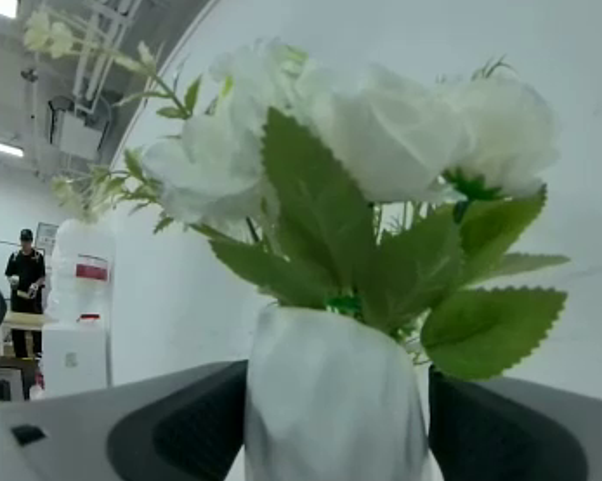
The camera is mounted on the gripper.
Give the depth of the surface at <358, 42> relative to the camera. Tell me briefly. The surface at <358, 42> is at a depth of 279 millimetres.
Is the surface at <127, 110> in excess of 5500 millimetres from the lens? no
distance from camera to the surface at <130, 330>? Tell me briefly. From the lens, the surface at <130, 330> is about 779 millimetres away.
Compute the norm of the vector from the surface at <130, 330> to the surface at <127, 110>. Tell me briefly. The surface at <130, 330> and the surface at <127, 110> are 2910 millimetres apart.
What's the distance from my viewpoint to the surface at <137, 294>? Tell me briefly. From the lens, the surface at <137, 294> is about 751 millimetres away.
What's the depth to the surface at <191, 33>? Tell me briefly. From where the picture was taken, the surface at <191, 33> is about 1146 millimetres away.
